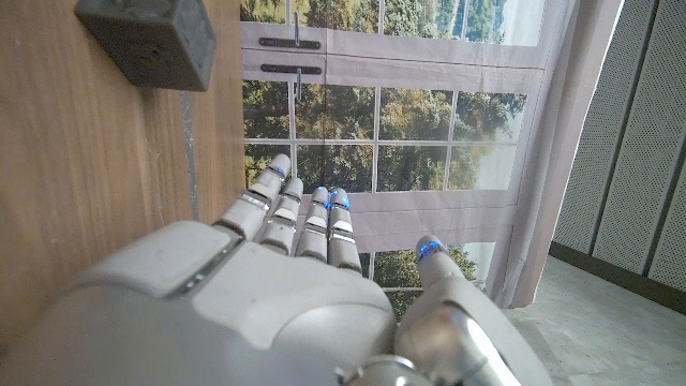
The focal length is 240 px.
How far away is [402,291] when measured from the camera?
69.6 cm

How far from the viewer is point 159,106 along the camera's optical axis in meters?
0.220

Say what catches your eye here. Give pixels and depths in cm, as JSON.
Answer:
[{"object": "block", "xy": [146, 42], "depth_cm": 15.8}]

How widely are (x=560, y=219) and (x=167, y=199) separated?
1722 millimetres

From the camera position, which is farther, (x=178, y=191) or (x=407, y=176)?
(x=407, y=176)

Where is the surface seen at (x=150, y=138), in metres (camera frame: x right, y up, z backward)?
(-0.172, 0.051, -0.209)

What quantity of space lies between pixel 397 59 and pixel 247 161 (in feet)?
1.321

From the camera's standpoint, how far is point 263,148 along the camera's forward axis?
21.33 inches

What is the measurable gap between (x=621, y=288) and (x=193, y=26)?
163.9cm

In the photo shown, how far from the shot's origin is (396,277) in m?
0.677

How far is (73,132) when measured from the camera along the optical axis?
14.0cm

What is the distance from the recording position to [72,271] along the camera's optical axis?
140 millimetres

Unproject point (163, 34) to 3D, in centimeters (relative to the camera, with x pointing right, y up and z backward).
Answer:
(-11.8, 9.9, -15.4)

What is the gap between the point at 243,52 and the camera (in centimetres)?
49.3

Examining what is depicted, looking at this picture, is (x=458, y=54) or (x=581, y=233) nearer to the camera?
(x=458, y=54)

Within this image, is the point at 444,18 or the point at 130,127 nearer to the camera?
the point at 130,127

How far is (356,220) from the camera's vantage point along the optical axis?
2.029 ft

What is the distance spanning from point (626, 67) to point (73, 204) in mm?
1737
